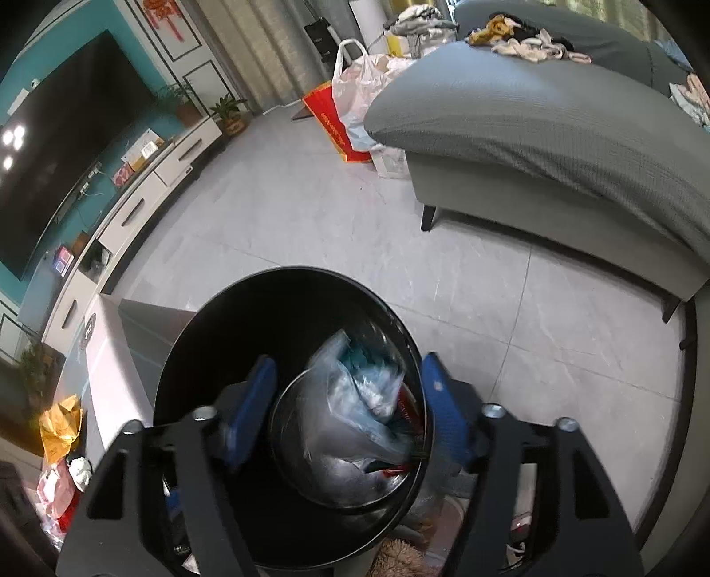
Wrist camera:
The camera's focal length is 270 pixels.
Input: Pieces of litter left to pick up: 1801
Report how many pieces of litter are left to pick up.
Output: 1801 pieces
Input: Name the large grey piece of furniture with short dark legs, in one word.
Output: Sofa
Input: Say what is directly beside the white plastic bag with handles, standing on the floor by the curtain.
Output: A red bag
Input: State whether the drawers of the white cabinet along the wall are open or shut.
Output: Shut
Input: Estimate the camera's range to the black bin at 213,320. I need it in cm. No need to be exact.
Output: 23cm
